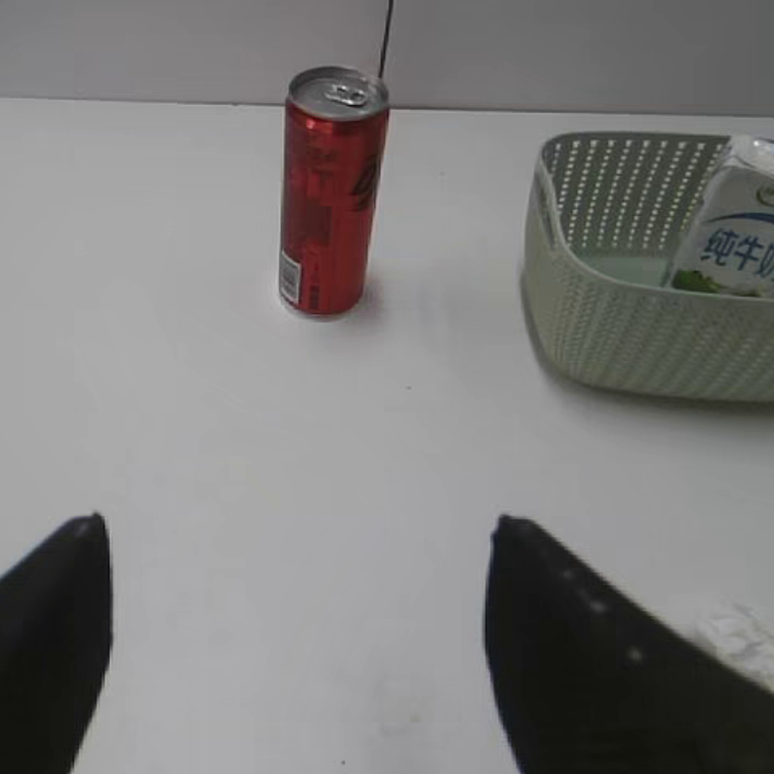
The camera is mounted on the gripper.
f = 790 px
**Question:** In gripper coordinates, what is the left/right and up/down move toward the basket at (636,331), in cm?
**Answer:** Right 18.2 cm, down 5.8 cm.

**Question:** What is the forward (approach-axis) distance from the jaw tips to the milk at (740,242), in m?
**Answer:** 0.360 m.

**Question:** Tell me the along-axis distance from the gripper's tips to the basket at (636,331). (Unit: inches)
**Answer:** 11.9 in.

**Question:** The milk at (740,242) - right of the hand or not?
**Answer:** Yep.

